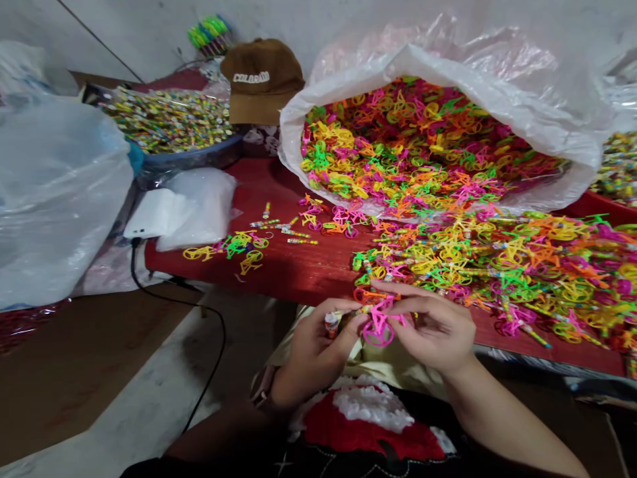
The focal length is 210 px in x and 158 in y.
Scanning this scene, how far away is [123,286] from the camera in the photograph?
443 mm

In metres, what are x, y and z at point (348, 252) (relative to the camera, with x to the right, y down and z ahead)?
(0.065, 0.038, 0.441)

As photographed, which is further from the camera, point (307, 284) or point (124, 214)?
point (124, 214)

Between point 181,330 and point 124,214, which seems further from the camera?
point 181,330

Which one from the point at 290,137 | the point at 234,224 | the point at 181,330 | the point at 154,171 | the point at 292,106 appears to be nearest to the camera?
the point at 292,106

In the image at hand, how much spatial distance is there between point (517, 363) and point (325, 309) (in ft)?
3.551

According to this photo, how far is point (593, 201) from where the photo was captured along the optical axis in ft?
1.221

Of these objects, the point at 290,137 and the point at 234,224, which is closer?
the point at 290,137

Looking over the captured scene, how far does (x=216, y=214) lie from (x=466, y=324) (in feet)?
1.592

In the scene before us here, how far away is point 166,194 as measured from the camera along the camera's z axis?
51.2 centimetres

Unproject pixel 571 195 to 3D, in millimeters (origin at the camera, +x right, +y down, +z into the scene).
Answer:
(477, -109, 345)

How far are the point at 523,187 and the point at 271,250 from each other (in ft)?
1.964

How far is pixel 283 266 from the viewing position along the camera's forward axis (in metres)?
0.424

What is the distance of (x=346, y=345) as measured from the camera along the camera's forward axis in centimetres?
21.5

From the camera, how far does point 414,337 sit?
0.657 feet

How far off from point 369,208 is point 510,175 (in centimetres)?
34.7

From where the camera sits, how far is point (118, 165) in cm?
40.2

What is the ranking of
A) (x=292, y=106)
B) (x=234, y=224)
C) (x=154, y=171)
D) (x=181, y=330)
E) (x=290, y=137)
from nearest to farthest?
(x=292, y=106) → (x=290, y=137) → (x=234, y=224) → (x=154, y=171) → (x=181, y=330)

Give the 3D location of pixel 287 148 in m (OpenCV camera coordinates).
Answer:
(-0.059, -0.238, 0.433)

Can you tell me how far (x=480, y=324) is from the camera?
0.345 meters

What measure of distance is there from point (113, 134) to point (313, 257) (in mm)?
477

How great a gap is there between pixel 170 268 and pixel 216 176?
0.955ft

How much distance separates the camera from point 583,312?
12.47 inches
